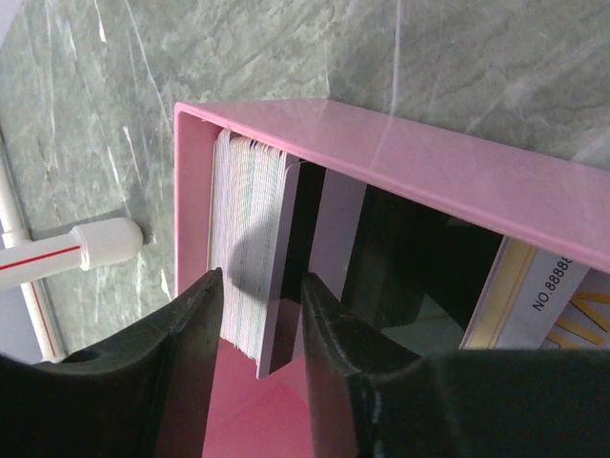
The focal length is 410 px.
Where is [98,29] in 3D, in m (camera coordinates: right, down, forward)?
(-0.152, -0.147, 0.292)

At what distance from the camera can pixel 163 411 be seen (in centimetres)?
7.4

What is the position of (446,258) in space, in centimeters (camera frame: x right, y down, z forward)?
(4.7, 1.0, 14.2)

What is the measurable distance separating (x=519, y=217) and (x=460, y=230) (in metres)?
0.065

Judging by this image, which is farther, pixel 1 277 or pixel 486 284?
pixel 1 277

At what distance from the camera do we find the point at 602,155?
0.121 meters

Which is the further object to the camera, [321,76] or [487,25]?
[321,76]

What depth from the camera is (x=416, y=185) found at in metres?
0.081

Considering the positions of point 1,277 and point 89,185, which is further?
point 89,185

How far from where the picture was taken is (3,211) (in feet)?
1.788

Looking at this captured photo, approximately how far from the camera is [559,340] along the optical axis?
12.2 cm

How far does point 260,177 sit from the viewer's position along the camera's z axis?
0.406 feet

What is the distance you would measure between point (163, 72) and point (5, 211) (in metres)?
0.447

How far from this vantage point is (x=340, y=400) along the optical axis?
2.50 inches

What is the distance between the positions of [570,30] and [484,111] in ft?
0.097

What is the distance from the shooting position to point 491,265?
133mm

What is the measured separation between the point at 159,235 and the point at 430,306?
21.9 cm

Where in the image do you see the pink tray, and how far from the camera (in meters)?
(437, 163), 0.099 meters
